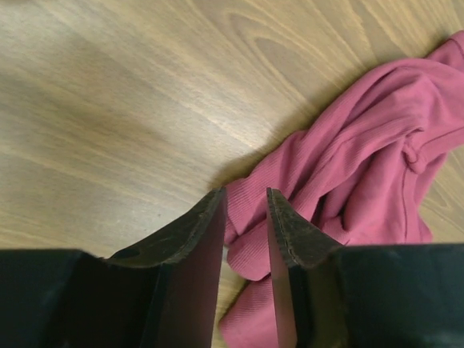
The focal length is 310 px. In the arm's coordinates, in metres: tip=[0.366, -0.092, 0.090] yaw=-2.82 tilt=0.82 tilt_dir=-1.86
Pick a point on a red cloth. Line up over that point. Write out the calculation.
Red cloth: pixel (356, 174)
Going straight down, the gripper lands at: (190, 161)
Offset right in the picture ≈ 0.148 m
Offset up in the picture ≈ -0.029 m
Picture right, in the arm's axes = (cos(yaw), sin(yaw)) = (cos(-2.82), sin(-2.82)) = (-0.949, -0.316)
Picture up, in the arm's axes = (-sin(yaw), cos(yaw)) = (0.316, -0.949)
Move = offset right * picture right + offset up * picture up = 0.148 * (-0.949, -0.316) + (-0.029) * (0.316, -0.949) = (-0.150, -0.019) m
New position = tip + move = (0.366, -0.092) + (-0.150, -0.019) = (0.216, -0.111) m
Distance to move = sqrt((-0.150)^2 + (-0.019)^2) = 0.151 m
Lined up already (within 0.02 m)? 0.151 >= 0.02, so no
